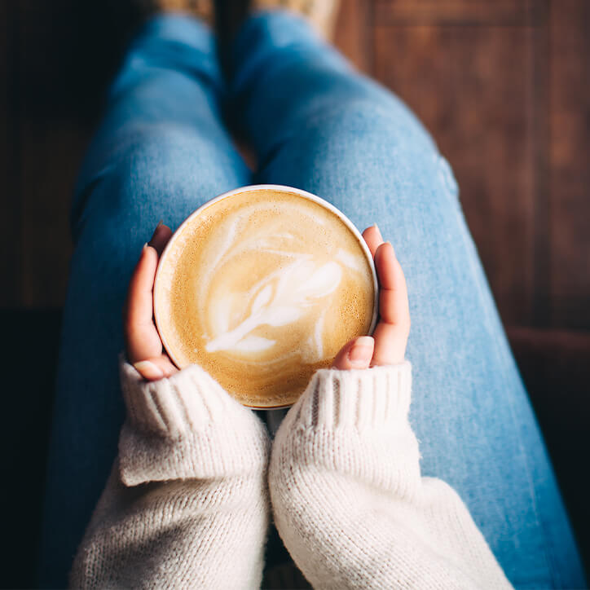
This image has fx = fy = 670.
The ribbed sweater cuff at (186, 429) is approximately 0.068 metres in width.
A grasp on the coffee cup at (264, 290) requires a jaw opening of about 0.114 metres.
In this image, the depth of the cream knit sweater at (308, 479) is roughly 0.314 metres.
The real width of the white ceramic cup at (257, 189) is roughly 0.110 metres.
